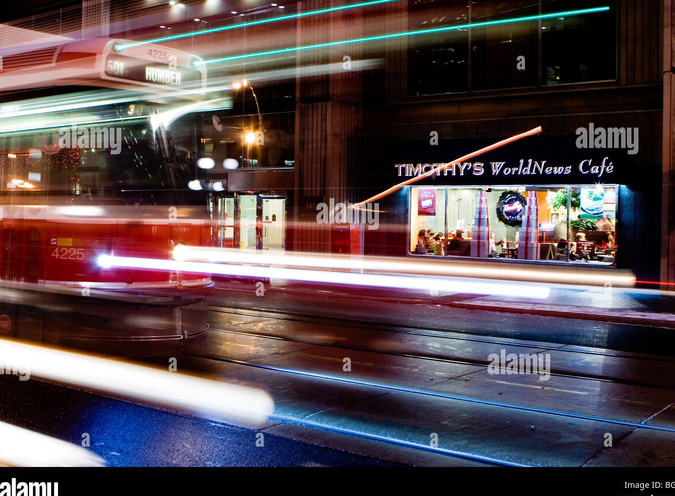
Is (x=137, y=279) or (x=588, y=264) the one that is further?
(x=588, y=264)

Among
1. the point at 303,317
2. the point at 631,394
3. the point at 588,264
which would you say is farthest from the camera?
the point at 588,264

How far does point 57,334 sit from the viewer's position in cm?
842

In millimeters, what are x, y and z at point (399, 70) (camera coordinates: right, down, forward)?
(1870, -5395, 20375)

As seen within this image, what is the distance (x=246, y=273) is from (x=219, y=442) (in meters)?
13.9

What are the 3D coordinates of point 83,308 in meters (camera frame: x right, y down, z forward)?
(-3.09, 0.74, 8.27)

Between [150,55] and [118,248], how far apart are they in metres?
2.38

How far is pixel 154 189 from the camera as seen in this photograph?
8.33m

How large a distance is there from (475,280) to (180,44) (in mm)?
13997

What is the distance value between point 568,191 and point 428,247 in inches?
174

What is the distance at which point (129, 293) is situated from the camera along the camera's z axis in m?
8.16

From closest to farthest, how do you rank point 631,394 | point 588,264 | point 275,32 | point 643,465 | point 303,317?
point 643,465, point 631,394, point 303,317, point 588,264, point 275,32

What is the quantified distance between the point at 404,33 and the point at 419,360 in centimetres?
1320

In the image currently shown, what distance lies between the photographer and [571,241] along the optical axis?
1741cm

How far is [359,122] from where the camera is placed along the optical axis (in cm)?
2106

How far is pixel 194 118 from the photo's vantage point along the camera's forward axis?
857 cm

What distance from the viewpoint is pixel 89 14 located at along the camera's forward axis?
2597cm

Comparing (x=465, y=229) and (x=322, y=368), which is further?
(x=465, y=229)

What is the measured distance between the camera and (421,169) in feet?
62.7

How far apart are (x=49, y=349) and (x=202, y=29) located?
19596 millimetres

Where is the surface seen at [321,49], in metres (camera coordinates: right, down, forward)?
(-0.48, -6.17, 20.82)

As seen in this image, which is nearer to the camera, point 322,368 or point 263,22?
point 322,368

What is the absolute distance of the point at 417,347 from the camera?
31.6 feet
